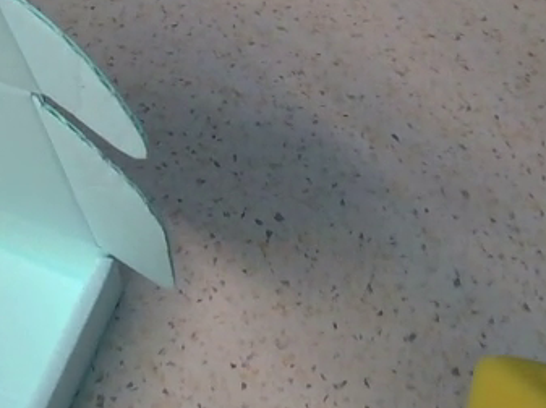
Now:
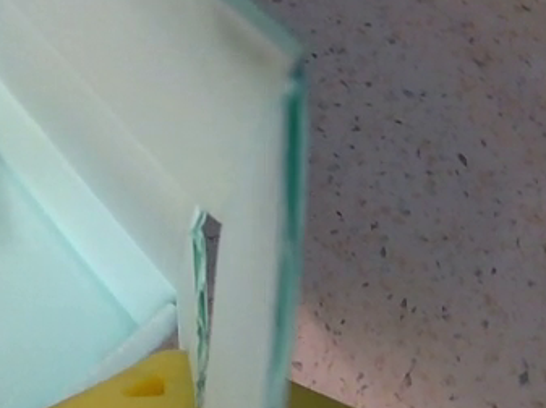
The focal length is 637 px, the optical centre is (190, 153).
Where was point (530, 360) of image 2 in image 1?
[460, 269]
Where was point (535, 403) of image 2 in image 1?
[467, 300]
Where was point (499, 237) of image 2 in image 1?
[428, 187]
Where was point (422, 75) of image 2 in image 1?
[360, 84]
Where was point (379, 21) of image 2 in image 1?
[326, 52]
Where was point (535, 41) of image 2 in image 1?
[440, 56]
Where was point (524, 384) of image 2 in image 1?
[457, 286]
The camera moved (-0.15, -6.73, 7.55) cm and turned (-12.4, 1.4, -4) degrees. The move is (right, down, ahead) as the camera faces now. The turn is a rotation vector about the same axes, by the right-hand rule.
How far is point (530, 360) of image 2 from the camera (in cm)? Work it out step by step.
In image 1: (460, 269)
Lens distortion: small
Without the rotation = (460, 269) rotated by (12.4, -1.4, 4) degrees = (433, 147)
Shift in y = 147 - 360 = -213 px
Pixels from centre = 147 - 153 = -6 px
Depth = (focal length * move down - pixels from centre * move ahead) / shift = (637 * (-6.73) - (-6) * 7.55) / (-213) = (-4287.01 - (-45.3)) / (-213) = -4241.71 / (-213) = 19.9 cm
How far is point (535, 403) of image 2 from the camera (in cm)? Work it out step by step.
In image 1: (467, 300)
Lens distortion: small
Without the rotation = (467, 300) rotated by (12.4, -1.4, 4) degrees = (435, 177)
Shift in y = 177 - 403 = -226 px
Pixels from centre = 177 - 153 = 24 px
Depth = (focal length * move down - pixels from centre * move ahead) / shift = (637 * (-6.73) - 24 * 7.55) / (-226) = (-4287.01 - 181.2) / (-226) = -4468.21 / (-226) = 19.8 cm
